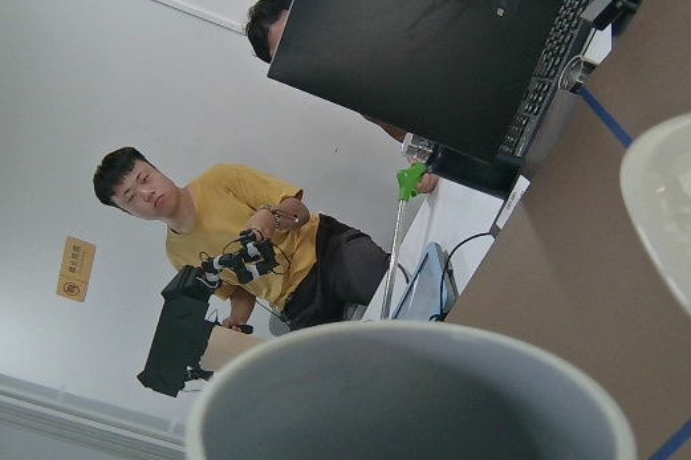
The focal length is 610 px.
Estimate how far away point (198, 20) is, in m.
2.552
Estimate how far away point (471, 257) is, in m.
1.137
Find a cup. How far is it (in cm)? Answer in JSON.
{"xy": [409, 442], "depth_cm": 15.6}
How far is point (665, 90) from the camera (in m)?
0.551
